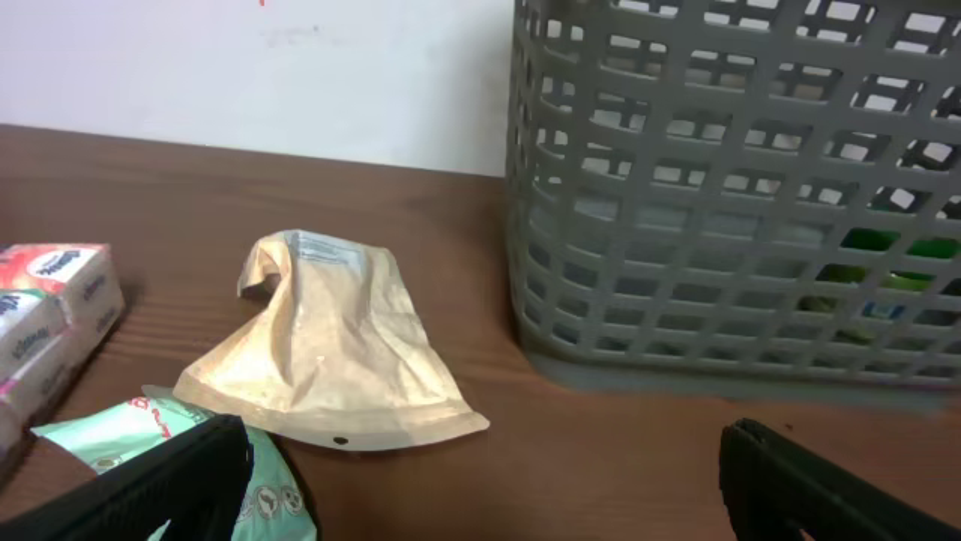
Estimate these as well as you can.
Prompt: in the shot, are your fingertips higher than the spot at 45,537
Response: Yes.

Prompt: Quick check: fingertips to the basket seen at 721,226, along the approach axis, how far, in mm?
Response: 163 mm.

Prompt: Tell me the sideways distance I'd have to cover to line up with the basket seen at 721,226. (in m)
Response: 0.122 m to the right.

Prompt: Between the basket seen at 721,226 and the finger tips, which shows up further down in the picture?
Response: The finger tips.

